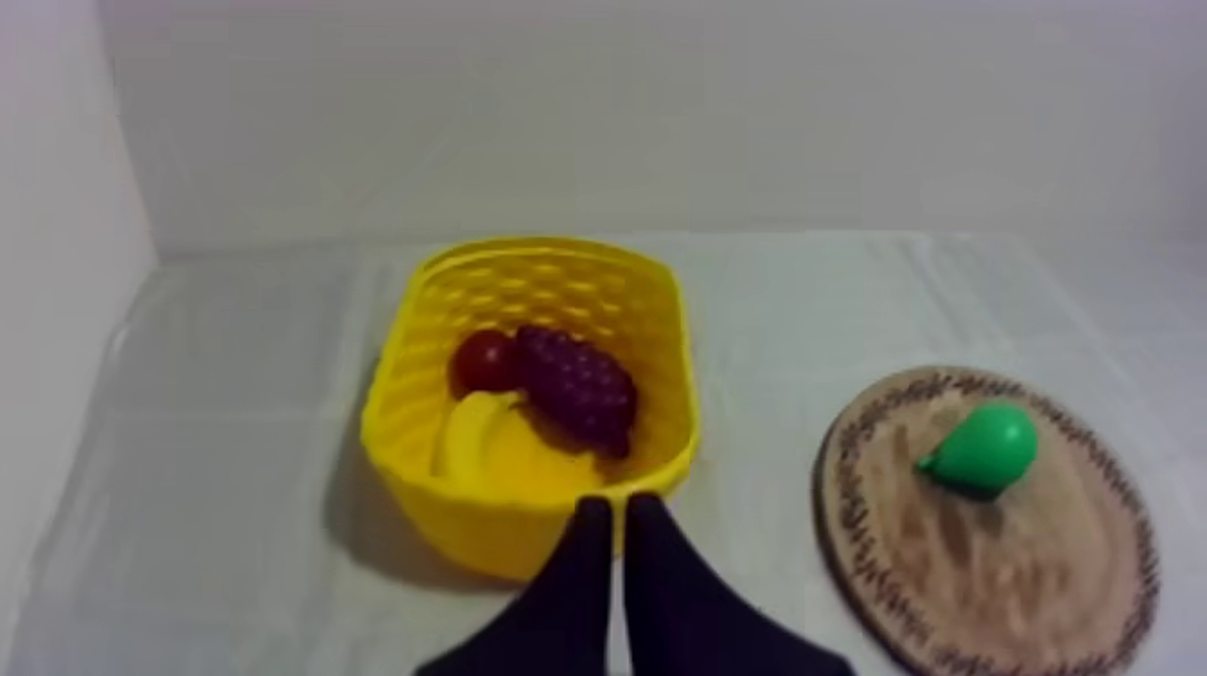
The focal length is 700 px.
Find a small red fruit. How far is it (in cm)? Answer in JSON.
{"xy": [480, 360], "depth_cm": 50.9}
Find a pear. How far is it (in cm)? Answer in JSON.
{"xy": [981, 448], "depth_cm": 46.2}
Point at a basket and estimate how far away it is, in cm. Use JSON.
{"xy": [537, 524], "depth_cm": 35.1}
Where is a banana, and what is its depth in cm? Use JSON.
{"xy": [464, 437], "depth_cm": 46.7}
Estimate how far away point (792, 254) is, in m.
0.71
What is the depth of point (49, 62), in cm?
40.7
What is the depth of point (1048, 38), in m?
0.61
